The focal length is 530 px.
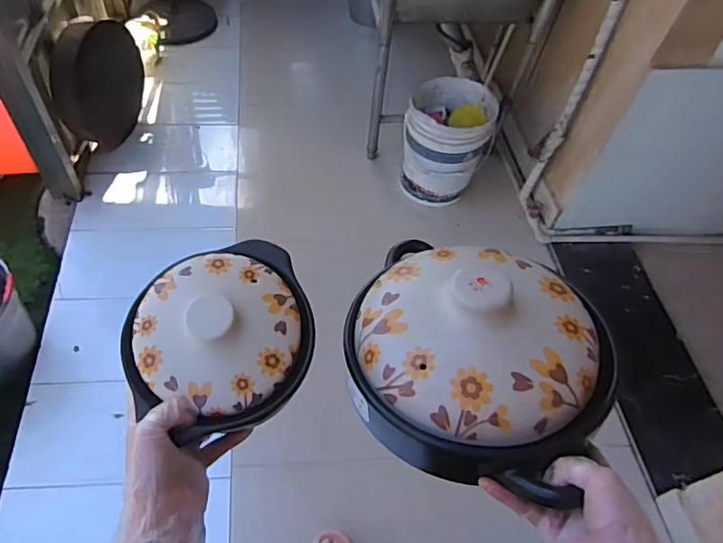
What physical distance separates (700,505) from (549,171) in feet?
3.492

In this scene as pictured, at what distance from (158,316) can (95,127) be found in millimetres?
1756

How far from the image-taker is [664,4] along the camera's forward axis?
54.33 inches

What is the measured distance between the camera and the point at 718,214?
6.147ft

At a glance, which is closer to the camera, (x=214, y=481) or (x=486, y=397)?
(x=486, y=397)

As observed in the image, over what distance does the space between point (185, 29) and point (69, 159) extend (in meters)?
1.056

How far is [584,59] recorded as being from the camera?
1613mm

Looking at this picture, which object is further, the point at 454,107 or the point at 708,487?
the point at 454,107

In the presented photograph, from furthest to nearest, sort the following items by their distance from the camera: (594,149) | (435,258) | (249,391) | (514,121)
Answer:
1. (514,121)
2. (594,149)
3. (435,258)
4. (249,391)

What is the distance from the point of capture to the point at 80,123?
1829 millimetres

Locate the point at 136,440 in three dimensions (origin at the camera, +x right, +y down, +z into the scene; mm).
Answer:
(-171, 129, 380)

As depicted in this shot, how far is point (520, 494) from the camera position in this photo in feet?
1.452

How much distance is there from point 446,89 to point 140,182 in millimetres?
1130

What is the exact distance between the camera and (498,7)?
1.753 m

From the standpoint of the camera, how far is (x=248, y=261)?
477 millimetres

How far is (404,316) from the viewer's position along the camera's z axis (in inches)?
19.51

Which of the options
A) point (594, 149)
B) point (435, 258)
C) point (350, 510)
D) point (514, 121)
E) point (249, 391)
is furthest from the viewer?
point (514, 121)

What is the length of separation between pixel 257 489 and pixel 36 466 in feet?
1.963

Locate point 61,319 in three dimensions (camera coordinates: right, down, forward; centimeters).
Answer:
(-92.4, 14.7, 152.4)

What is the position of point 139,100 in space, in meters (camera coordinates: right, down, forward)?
(-0.882, -0.674, 2.020)

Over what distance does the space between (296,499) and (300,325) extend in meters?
1.217

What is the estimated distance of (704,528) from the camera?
129.2 centimetres

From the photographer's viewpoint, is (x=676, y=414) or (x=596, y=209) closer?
(x=676, y=414)
